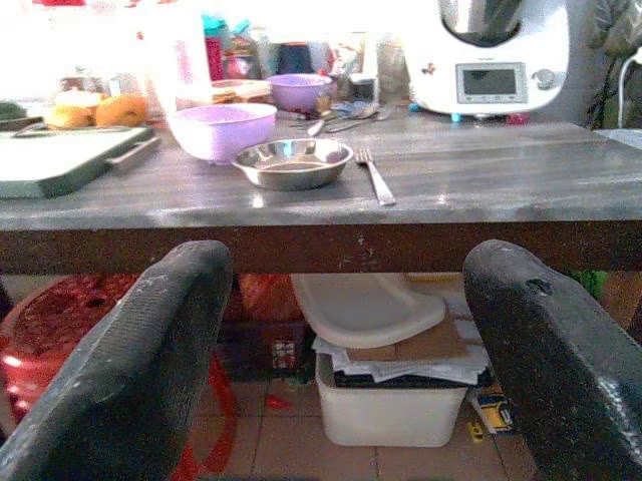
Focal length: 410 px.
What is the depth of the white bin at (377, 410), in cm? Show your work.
Real span ≈ 31.3 cm
Edge pixels: (320, 396), (452, 428)
Apparent span = √((452 - 320)² + (428 - 396)²) = 136 px
Depth = focal length · real span / apparent span = 410 · 31.3 / 136 = 94.4 cm
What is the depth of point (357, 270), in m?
0.452
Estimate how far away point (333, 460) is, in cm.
94.8
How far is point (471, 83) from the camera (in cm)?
73.9
